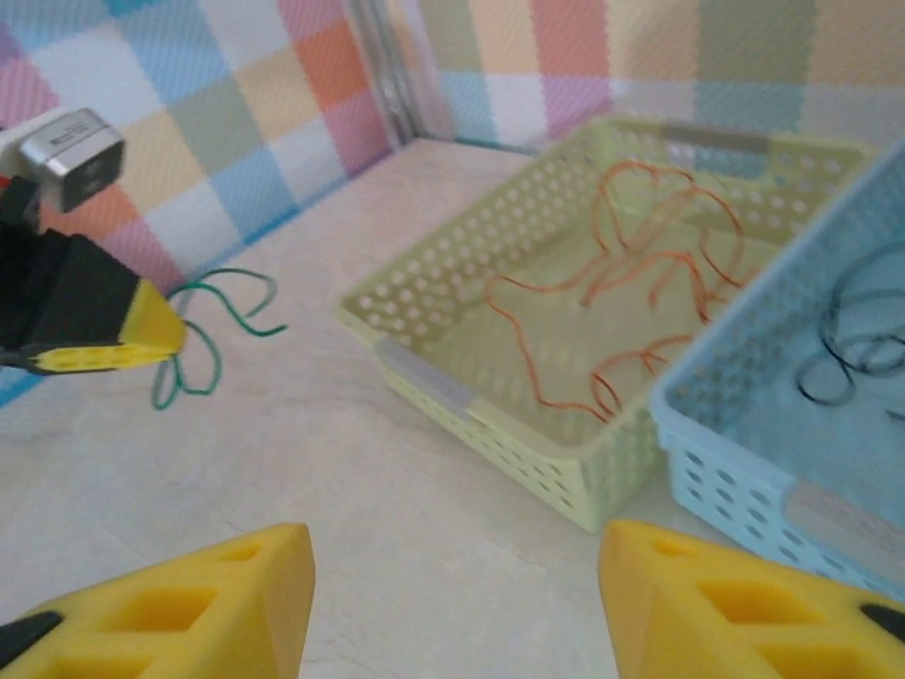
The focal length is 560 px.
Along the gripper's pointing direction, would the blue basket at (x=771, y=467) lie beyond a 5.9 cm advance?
yes
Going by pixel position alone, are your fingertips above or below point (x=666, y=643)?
above
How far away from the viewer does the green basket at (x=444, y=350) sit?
42.2 cm
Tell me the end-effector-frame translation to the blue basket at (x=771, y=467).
right 11.7 cm / down 5.7 cm / forward 9.3 cm
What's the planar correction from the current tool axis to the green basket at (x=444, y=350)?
left 0.4 cm / down 12.0 cm
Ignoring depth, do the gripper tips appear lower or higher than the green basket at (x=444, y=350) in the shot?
lower
